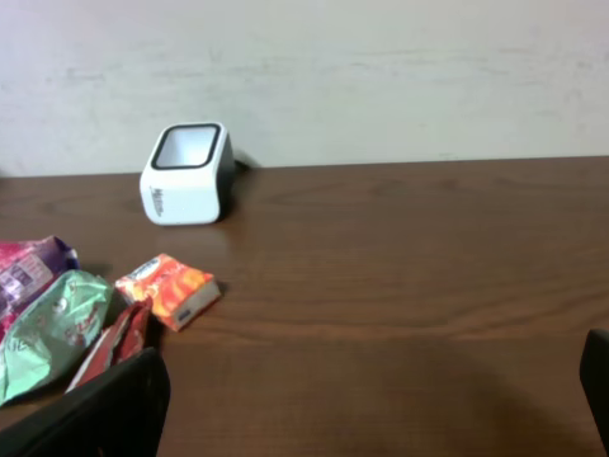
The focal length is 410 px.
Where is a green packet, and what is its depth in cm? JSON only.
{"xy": [55, 329], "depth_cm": 30.6}
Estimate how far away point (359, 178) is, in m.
0.571
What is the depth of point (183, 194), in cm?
46.1
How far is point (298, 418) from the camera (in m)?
0.266
